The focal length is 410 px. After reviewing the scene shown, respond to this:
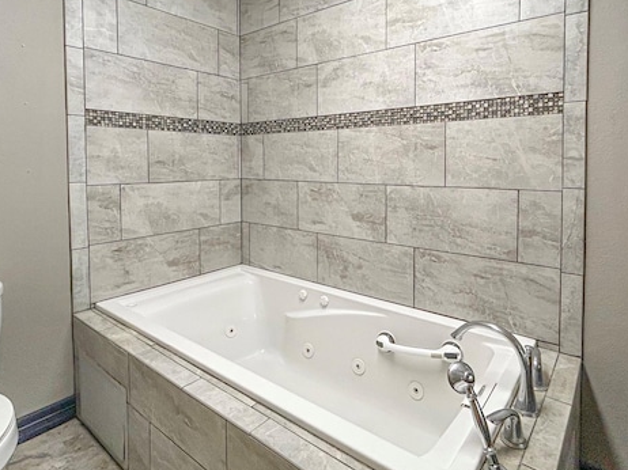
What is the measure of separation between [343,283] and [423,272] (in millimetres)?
526

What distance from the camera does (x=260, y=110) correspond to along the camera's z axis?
274 centimetres

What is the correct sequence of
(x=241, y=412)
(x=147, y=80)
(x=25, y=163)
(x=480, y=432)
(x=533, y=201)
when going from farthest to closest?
(x=147, y=80)
(x=25, y=163)
(x=533, y=201)
(x=241, y=412)
(x=480, y=432)

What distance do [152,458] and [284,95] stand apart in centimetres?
202

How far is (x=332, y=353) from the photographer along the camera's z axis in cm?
224

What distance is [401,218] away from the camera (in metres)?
2.09

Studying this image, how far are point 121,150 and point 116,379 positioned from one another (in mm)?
1211

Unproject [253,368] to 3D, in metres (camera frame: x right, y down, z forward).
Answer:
(-0.35, 0.78, 2.45)

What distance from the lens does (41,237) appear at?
2088 mm

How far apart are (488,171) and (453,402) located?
3.29 ft

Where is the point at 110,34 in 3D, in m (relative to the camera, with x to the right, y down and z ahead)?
(-1.08, -1.08, 2.20)

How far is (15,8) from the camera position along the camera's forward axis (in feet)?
6.23

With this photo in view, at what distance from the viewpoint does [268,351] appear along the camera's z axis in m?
2.60

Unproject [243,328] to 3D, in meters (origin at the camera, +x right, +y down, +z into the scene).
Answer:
(-0.44, 0.58, 2.63)

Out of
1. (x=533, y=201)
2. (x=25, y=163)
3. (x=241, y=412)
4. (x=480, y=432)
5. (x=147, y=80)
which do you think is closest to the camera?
(x=480, y=432)

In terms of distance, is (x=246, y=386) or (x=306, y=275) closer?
(x=246, y=386)

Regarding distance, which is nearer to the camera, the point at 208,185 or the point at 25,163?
the point at 25,163

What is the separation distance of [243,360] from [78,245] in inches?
44.0

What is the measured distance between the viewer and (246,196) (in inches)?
115

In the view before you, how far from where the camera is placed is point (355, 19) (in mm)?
2161

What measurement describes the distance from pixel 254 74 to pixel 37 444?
93.8 inches

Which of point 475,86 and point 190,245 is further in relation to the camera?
point 190,245

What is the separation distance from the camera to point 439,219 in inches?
77.2
